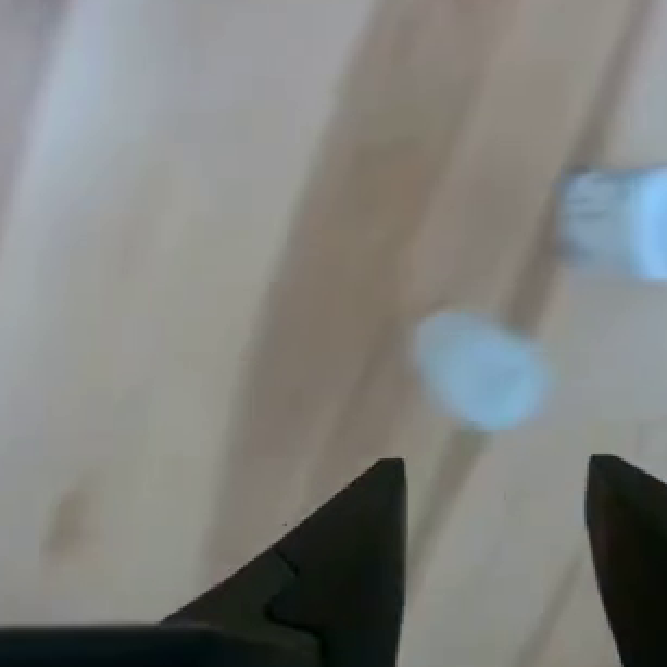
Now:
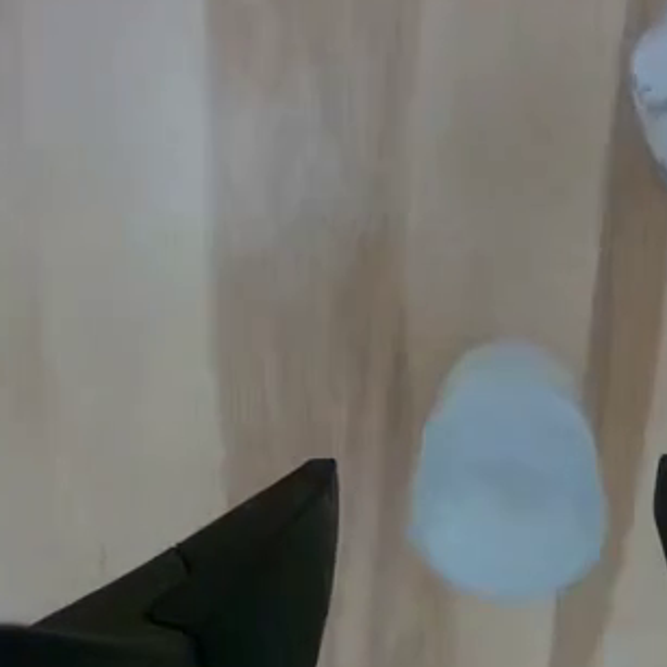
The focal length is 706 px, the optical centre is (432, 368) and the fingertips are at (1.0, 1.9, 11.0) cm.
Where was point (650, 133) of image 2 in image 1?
[573, 222]
